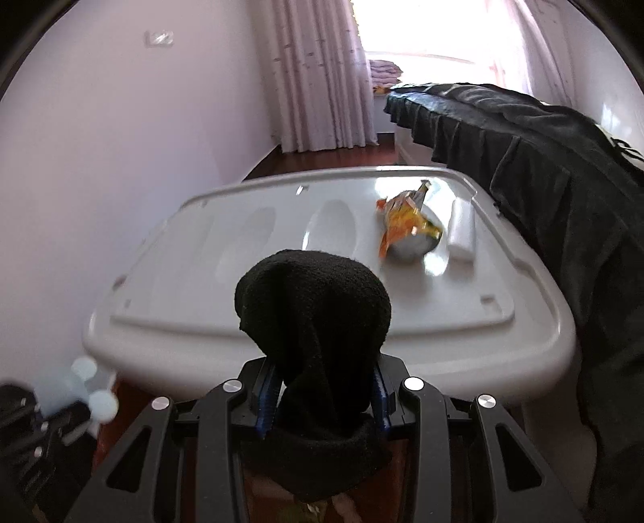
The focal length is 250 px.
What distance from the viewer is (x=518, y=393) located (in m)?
0.137

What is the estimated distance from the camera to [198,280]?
29.1cm

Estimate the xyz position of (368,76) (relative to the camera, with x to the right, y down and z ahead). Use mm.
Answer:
(343, -1616, 1477)

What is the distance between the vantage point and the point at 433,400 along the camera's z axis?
66 mm

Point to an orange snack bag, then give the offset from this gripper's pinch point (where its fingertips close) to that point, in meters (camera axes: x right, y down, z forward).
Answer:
(406, 225), offset (0.083, -0.091, 0.114)

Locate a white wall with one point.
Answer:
(101, 161)

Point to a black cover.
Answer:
[544, 152]

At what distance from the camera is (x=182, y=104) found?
751mm

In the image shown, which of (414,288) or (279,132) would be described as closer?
(414,288)

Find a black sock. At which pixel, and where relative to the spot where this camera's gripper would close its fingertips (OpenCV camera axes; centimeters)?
(318, 318), offset (-0.3, -2.3, -4.3)

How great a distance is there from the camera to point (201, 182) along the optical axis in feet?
3.288

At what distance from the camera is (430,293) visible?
0.225 metres

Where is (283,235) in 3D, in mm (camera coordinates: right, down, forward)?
(-58, -60, 337)

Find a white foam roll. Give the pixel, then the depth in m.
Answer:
[461,232], 0.255 m

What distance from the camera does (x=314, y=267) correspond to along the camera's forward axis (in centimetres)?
9.1

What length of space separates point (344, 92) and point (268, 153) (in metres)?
0.805

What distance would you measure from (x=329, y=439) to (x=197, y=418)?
4.9cm

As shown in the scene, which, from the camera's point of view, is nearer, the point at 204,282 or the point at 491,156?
the point at 204,282

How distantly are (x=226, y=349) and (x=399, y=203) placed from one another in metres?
0.243

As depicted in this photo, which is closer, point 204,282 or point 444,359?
point 444,359

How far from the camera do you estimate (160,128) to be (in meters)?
0.670

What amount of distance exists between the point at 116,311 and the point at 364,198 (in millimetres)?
428
